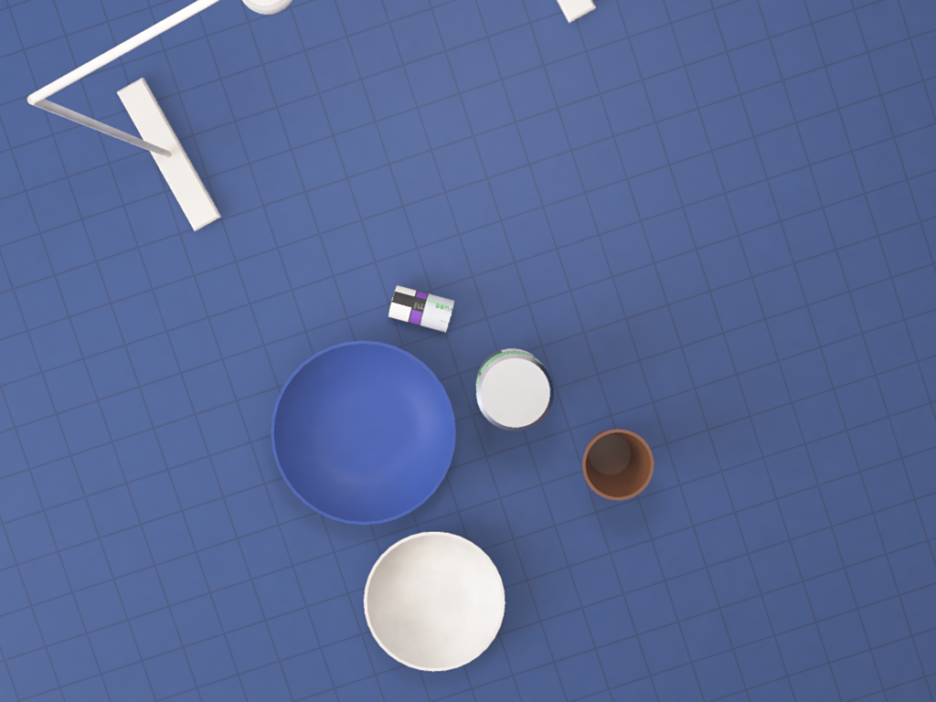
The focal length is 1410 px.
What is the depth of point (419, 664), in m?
1.431
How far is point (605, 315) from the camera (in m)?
1.443
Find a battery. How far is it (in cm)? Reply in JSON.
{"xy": [420, 308], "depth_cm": 141.0}
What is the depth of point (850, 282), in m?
1.441
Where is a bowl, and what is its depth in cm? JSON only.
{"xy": [363, 432], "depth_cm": 144.6}
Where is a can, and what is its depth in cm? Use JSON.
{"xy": [514, 389], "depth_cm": 133.7}
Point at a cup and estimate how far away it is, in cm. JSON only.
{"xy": [617, 464], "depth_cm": 144.7}
